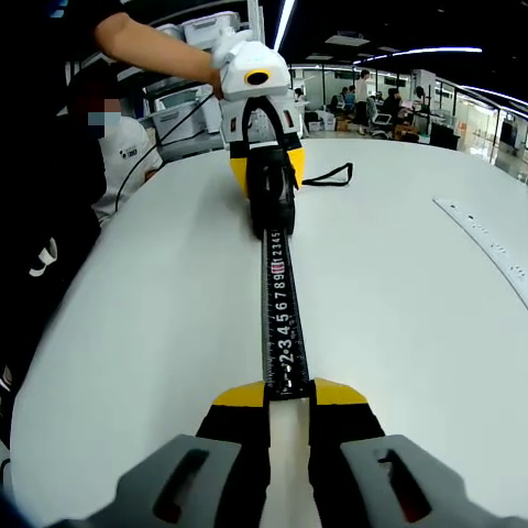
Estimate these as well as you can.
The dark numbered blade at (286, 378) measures 2.3 cm across.
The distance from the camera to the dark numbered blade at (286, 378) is 11.8 cm.
